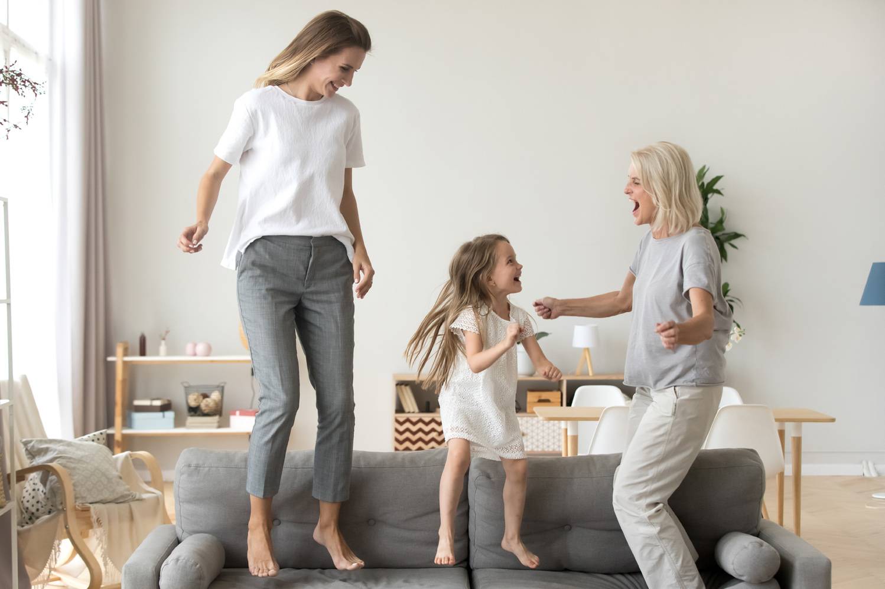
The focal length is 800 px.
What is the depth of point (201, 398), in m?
5.227
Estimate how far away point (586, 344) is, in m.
5.410
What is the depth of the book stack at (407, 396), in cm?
537.5
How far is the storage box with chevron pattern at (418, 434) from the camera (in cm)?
527.7
